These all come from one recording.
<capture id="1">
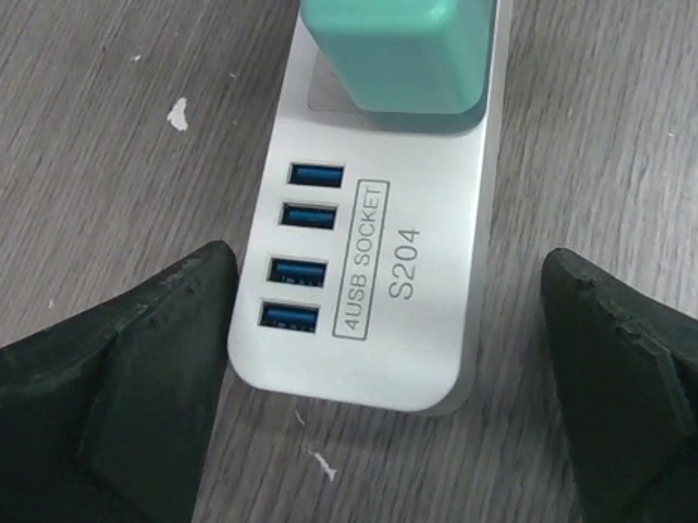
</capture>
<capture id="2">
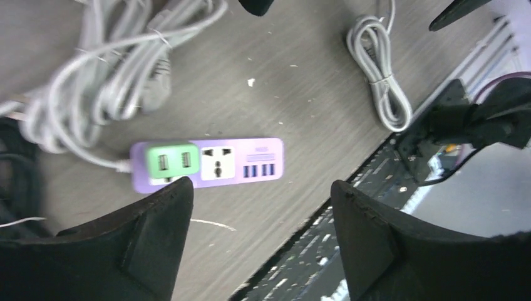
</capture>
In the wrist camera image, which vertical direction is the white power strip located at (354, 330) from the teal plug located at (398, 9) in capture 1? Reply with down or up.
down
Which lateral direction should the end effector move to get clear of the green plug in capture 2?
right
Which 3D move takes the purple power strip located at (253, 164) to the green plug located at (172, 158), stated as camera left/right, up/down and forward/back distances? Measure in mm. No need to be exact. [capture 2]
left: 59 millimetres, up: 9 millimetres and back: 85 millimetres
